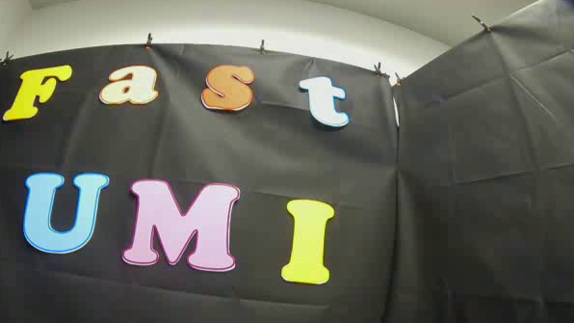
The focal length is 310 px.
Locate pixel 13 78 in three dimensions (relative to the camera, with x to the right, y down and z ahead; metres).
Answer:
(-1.202, -0.579, 0.992)

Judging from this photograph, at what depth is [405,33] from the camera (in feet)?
5.672

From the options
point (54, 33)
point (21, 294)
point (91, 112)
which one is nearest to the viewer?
point (21, 294)

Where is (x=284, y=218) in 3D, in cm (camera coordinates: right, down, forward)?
(-0.7, 21.4, 101.5)

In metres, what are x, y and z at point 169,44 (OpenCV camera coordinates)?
(-0.467, -0.620, 1.209)

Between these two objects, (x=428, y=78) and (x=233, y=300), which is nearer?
(x=233, y=300)

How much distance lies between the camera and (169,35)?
126.5cm

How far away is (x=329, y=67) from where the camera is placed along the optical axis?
53.10 inches

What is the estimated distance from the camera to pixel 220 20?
1.373 meters

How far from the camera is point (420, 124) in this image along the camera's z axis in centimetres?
119.4

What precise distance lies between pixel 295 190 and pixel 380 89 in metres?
0.729

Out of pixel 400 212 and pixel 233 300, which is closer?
pixel 233 300

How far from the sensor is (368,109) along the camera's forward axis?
1293 millimetres

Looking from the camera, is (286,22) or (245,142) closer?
(245,142)

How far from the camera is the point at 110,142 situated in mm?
990

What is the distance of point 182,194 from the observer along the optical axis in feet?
3.190

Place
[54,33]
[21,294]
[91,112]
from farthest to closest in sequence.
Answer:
[54,33], [91,112], [21,294]

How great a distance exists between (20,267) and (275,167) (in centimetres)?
101.5

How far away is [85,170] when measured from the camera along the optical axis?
92.7 cm

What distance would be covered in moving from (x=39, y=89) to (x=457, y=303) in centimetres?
182.8

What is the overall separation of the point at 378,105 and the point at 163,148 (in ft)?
2.979

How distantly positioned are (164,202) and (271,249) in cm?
39.2
